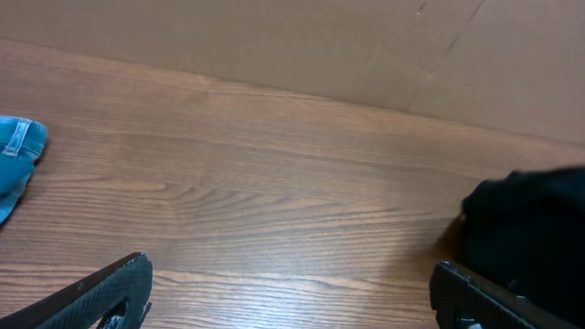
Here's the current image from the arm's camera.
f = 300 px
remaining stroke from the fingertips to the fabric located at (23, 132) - 27 centimetres
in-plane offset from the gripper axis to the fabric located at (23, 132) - Left by 33 centimetres, down by 5 centimetres
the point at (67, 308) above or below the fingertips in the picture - Below
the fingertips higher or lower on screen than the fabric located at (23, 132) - Lower
